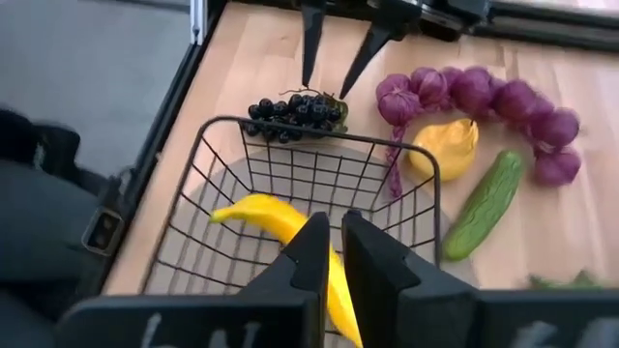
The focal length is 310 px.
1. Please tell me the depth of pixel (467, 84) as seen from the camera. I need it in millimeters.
392 millimeters
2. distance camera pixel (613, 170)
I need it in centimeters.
41.4 centimeters
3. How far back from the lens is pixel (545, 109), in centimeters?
38.3 centimeters
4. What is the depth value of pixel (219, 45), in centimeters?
50.4 centimeters
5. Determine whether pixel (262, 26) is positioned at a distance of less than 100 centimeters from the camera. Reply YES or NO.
YES
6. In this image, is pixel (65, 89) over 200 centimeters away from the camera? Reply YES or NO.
NO
